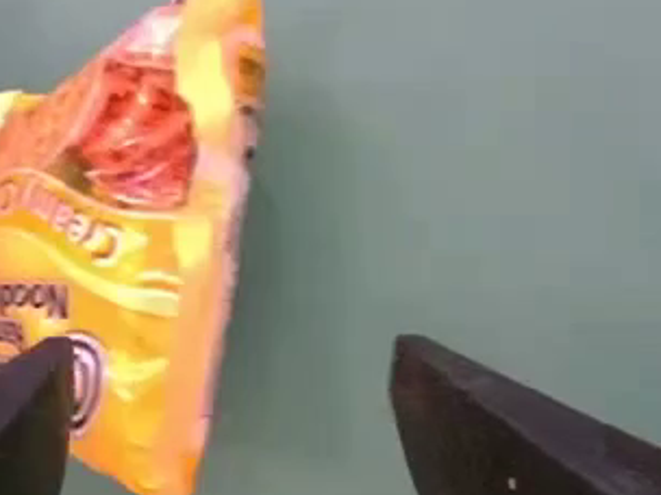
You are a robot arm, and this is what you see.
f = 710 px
- Of the surface at 203,394 and the surface at 603,213, which is a longer way from the camera?
- the surface at 603,213
- distance camera the surface at 499,485
- 8.4cm
- The surface at 151,463 is how far from the camera?
- 13.5cm
- Need depth of the surface at 459,322 from the camera.
- 16.5cm
- Depth estimate for the surface at 414,394, please.
- 10.3cm
- How far does the surface at 549,409 lie from the point of view of this shot?
- 8.7cm
- The surface at 499,485 to the surface at 459,322, how far?
- 8.2cm
